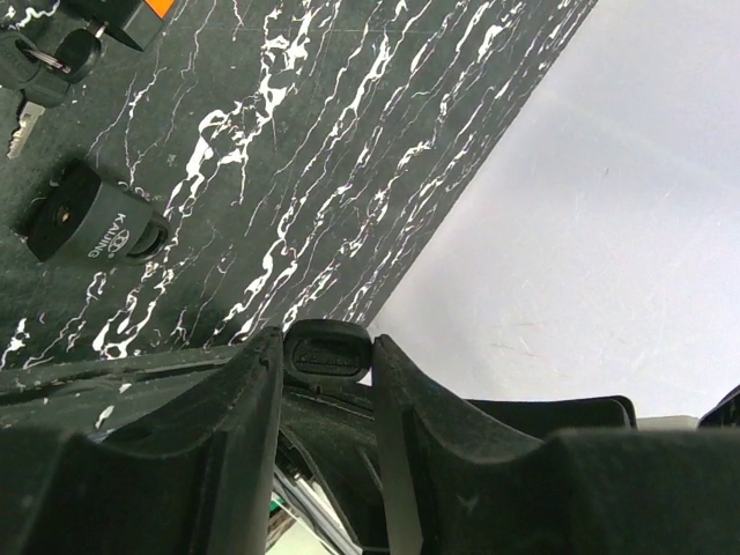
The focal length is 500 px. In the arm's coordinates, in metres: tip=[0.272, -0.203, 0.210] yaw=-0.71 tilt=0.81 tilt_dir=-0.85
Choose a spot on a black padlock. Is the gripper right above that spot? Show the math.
Black padlock: pixel (98, 228)
Where the gripper would land: (325, 341)
Error right in the picture: about -0.010 m
Error up in the picture: about -0.079 m, after correcting for the viewing angle (in raw pixels, the point is above the landing spot)
Picture right, in the arm's axes = (cos(yaw), sin(yaw)) = (cos(-0.71), sin(-0.71)) = (0.758, -0.652)
Picture up, in the arm's axes = (-sin(yaw), cos(yaw)) = (0.652, 0.758)
Move = error right * picture right + error up * picture up = -0.010 * (0.758, -0.652) + (-0.079) * (0.652, 0.758) = (-0.059, -0.053) m
Goal = tip + move = (0.272, -0.203) + (-0.059, -0.053) = (0.213, -0.256) m
Length of the move = sqrt((-0.059)^2 + (-0.053)^2) = 0.079 m
Lined up (within 0.02 m)? 0.079 >= 0.02, so no
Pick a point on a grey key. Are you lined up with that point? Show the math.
Grey key: pixel (30, 112)
Where the gripper would land: (325, 341)
Error right in the picture: about -0.006 m
Error up in the picture: about -0.018 m, after correcting for the viewing angle (in raw pixels, the point is above the landing spot)
Picture right, in the arm's axes = (cos(yaw), sin(yaw)) = (cos(-0.71), sin(-0.71)) = (0.758, -0.652)
Picture up, in the arm's axes = (-sin(yaw), cos(yaw)) = (0.652, 0.758)
Move = error right * picture right + error up * picture up = -0.006 * (0.758, -0.652) + (-0.018) * (0.652, 0.758) = (-0.016, -0.010) m
Goal = tip + move = (0.272, -0.203) + (-0.016, -0.010) = (0.256, -0.213) m
Length of the move = sqrt((-0.016)^2 + (-0.010)^2) = 0.019 m
Lined up (within 0.02 m)? 0.019 < 0.02, so yes
